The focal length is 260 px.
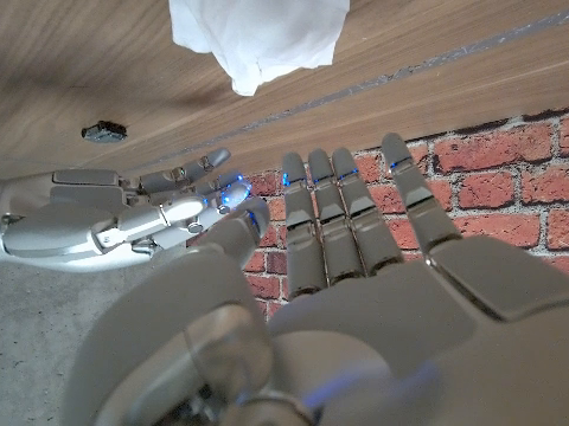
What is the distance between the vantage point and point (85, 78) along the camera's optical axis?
0.910 ft

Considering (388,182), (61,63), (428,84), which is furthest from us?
(388,182)

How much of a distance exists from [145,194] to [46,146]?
1.001 feet

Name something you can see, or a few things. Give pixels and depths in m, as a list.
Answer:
- tissue (259, 38): 0.215 m

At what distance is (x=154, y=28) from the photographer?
0.696 feet

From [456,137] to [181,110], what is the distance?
46.3cm

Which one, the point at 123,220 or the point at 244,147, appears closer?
the point at 123,220

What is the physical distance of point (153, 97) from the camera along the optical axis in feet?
1.030

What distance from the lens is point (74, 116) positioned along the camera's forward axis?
0.359 m

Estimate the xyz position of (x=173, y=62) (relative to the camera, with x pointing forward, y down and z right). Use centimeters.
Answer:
(25.2, -12.3, -9.7)

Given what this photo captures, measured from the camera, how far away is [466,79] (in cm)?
28.9

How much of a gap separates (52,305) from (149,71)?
2.703ft

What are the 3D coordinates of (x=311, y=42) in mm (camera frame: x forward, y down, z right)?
(218, -129, 23)

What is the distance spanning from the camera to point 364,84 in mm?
297

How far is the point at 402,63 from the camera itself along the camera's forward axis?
25.6cm

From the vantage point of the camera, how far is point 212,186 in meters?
0.266

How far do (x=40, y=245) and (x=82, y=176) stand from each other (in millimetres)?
80

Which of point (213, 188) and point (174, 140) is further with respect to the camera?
point (174, 140)
